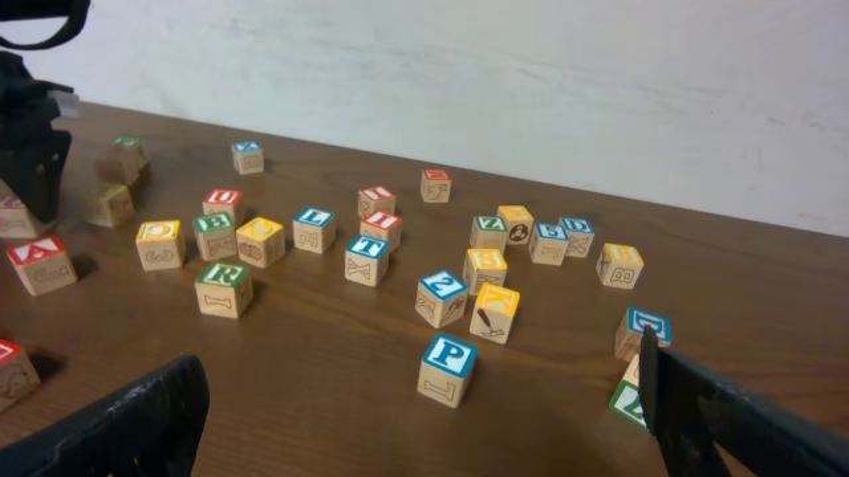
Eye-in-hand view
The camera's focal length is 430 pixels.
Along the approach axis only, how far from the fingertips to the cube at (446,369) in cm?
13.9 centimetres
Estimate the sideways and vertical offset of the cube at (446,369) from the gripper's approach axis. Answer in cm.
Right 1.5 centimetres; down 11.6 centimetres
